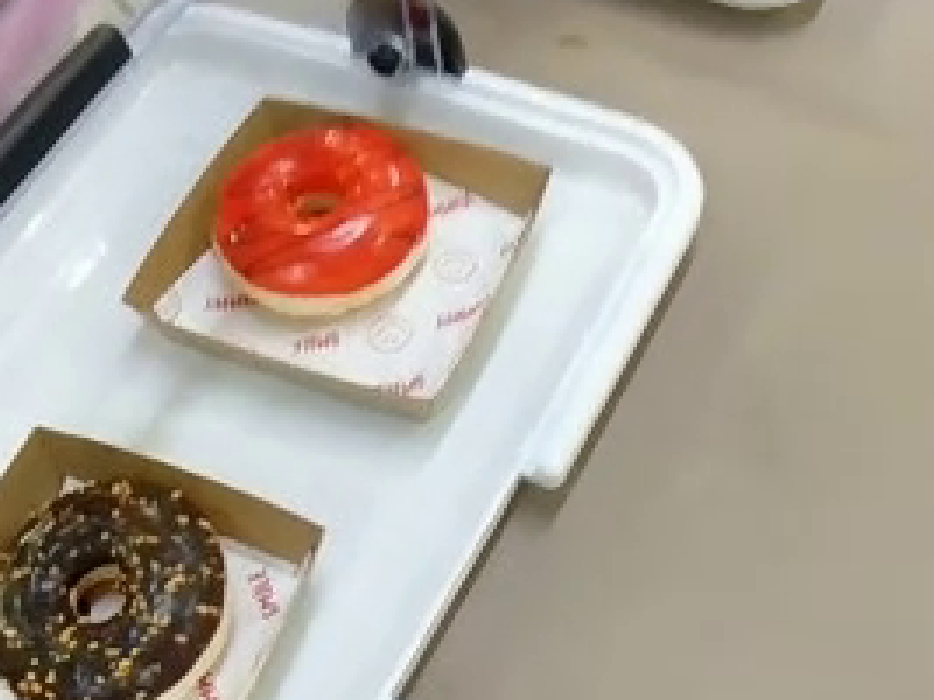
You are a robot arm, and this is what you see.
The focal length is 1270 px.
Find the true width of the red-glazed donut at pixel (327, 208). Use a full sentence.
To fit around the red-glazed donut at pixel (327, 208), the fingers should spread 8.9 centimeters.
